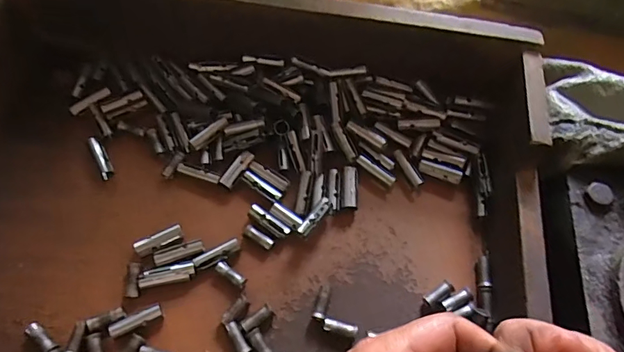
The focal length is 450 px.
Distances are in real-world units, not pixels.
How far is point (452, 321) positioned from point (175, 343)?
0.21 metres

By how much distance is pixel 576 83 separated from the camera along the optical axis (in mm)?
395

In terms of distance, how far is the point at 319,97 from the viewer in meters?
0.40

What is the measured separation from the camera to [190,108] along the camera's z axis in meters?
0.40

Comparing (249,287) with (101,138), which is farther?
(101,138)

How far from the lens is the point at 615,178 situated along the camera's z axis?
0.36 meters

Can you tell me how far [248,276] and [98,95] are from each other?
210mm

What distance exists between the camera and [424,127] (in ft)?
1.31

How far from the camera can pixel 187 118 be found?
395 mm

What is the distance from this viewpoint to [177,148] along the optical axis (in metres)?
0.39

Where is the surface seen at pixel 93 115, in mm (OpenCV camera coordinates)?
(-190, -53, 392)

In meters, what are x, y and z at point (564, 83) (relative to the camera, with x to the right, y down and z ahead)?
(0.224, -0.082, 0.401)

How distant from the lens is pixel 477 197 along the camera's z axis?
1.258 ft

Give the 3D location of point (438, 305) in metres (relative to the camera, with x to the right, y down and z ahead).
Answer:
(0.096, 0.098, 0.343)

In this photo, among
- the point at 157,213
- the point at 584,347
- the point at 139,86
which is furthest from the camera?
the point at 139,86

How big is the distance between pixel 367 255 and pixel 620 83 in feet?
0.86

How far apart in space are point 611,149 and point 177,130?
356mm

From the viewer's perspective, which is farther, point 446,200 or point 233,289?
point 446,200

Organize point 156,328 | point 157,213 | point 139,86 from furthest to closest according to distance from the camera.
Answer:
point 139,86 → point 157,213 → point 156,328

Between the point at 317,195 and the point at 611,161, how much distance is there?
0.24m

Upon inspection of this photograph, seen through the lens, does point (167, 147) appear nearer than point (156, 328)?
No

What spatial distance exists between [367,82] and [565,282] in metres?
0.23

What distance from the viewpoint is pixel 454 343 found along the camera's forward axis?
8.25 inches
